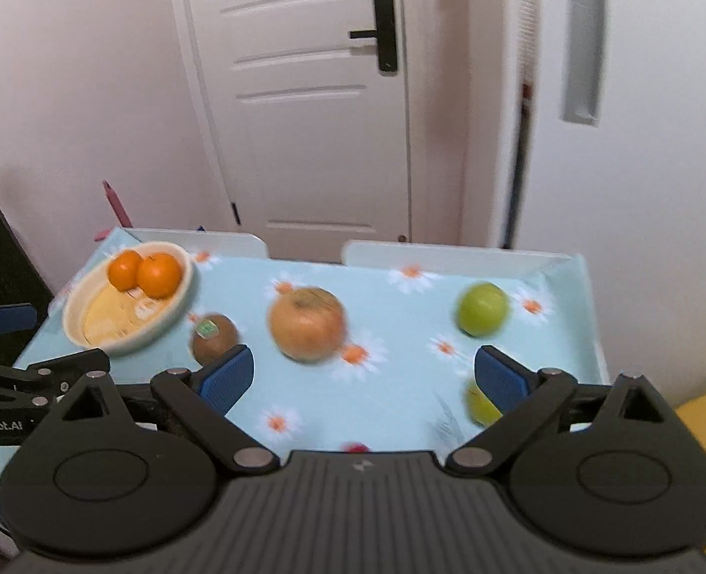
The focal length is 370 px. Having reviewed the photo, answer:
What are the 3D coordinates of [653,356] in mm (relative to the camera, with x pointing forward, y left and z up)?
(560, -601, -153)

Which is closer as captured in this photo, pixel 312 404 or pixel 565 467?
pixel 565 467

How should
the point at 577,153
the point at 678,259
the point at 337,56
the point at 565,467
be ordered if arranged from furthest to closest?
the point at 337,56
the point at 678,259
the point at 577,153
the point at 565,467

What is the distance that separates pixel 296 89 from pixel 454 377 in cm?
117.8

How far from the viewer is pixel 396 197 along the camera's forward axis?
4.540 ft

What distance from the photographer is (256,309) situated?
429 millimetres

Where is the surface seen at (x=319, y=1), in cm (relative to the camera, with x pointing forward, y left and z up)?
(93.3, 11.3, 90.9)

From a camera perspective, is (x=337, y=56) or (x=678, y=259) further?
(x=337, y=56)

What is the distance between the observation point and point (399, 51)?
1.006 metres

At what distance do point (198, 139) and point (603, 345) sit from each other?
60.03 inches

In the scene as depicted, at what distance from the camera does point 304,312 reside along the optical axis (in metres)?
0.331

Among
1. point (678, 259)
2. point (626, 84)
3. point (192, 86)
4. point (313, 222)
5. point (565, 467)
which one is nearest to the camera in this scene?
point (565, 467)

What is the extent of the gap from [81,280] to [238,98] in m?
1.056

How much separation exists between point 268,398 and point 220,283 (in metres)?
0.196

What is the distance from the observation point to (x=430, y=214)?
140.6 cm

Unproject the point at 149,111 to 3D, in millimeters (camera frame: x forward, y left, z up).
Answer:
(1053, 718, 595)

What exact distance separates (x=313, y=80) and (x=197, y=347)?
1.097 m

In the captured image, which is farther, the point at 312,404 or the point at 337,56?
the point at 337,56

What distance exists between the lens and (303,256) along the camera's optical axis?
5.616ft

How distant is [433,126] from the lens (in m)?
1.157

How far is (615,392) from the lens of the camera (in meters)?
0.071

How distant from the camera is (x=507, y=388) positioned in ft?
0.354

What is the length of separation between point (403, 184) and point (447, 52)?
52.0cm
